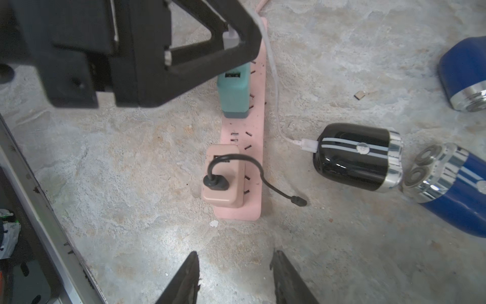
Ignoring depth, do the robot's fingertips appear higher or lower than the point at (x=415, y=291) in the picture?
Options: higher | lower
higher
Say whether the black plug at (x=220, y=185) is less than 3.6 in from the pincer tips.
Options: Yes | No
Yes
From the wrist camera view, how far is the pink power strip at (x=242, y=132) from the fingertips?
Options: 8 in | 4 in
4 in
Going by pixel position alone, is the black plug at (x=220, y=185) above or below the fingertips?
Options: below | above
above
